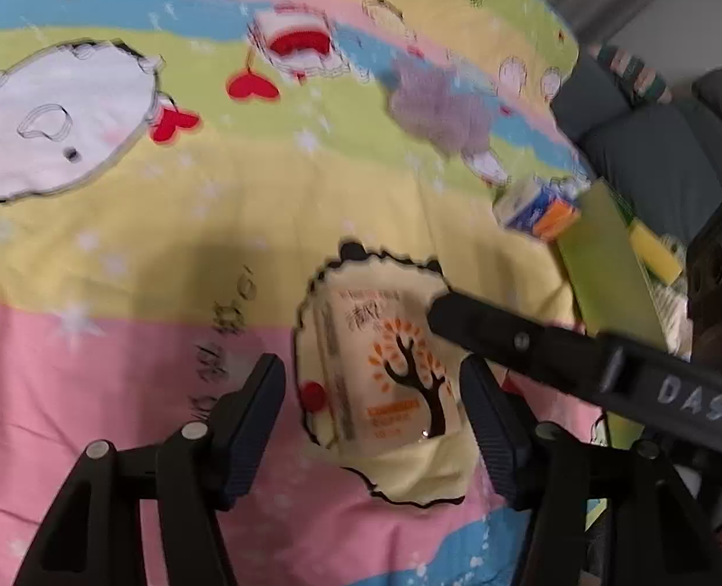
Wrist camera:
Find the depth of the surface at [263, 512]. Tell me briefly. Answer: I'd say 11 cm.
Distance of the surface at [180, 403] from the lens? Tell me briefly. Answer: The depth is 12 cm.
What is the distance between the camera and the surface at [491, 11]? Tell me briefly. Answer: Approximately 45 cm.
Which is the more faraway one, the surface at [561, 141] or the surface at [653, 327]? Tell me briefly. Answer: The more distant is the surface at [561, 141].
At what distance from the camera does the surface at [571, 71] appear? Tell me briefly. Answer: 58 cm or so.
Is the separation between the surface at [486, 379] and the camera under 6 cm? Yes or no? Answer: no
What distance is there between the surface at [561, 141] and the surface at [653, 327]? Tell me briefly. Answer: approx 51 cm
